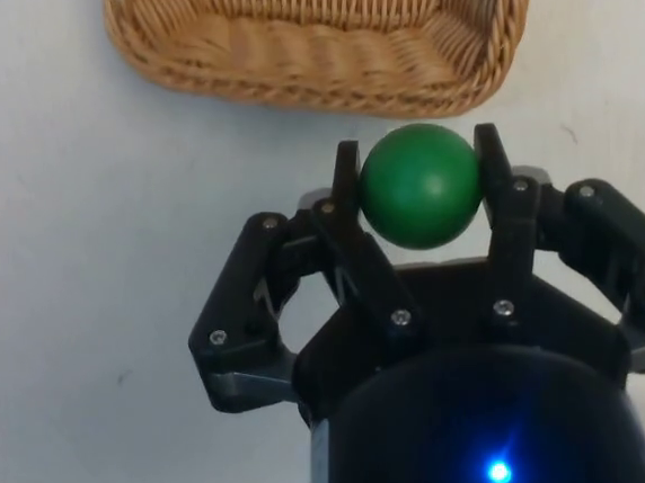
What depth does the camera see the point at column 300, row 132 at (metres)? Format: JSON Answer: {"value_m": 0.407}
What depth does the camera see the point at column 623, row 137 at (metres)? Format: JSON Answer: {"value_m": 0.411}
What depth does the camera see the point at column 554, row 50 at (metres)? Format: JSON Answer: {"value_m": 0.386}
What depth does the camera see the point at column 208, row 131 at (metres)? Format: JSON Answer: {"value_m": 0.406}
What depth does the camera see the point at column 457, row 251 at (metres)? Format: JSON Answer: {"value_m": 0.449}
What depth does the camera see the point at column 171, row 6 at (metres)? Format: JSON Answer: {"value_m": 0.341}
